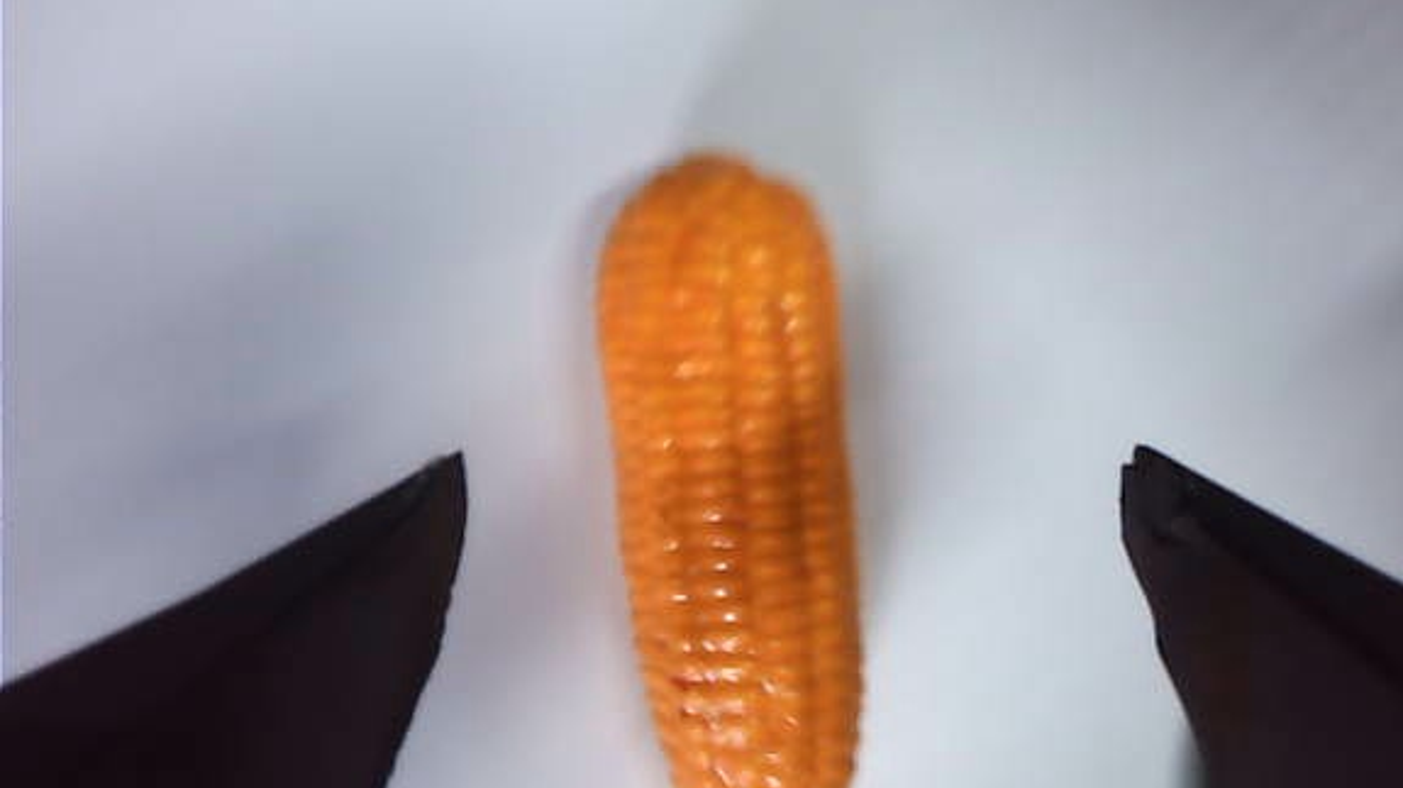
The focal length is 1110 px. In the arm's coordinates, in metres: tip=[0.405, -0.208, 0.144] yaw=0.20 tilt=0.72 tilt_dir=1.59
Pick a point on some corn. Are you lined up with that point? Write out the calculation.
Corn: at (728, 486)
Going straight down, the gripper lands at: (743, 546)
Error right in the image ≈ -0.003 m
Error up in the image ≈ 0.010 m
Image right, in the arm's axes = (cos(yaw), sin(yaw)) = (cos(0.20), sin(0.20)) = (0.980, 0.199)
Image up, in the arm's axes = (-sin(yaw), cos(yaw)) = (-0.199, 0.980)
Move = error right × image right + error up × image up = -0.003 × (0.980, 0.199) + 0.010 × (-0.199, 0.980) = (-0.005, 0.009) m
New position = tip + move = (0.405, -0.208) + (-0.005, 0.009) = (0.400, -0.199) m
Distance to move = √((-0.005)² + 0.009²) = 0.010 m
Lined up (within 0.02 m)? 0.010 < 0.02, so yes
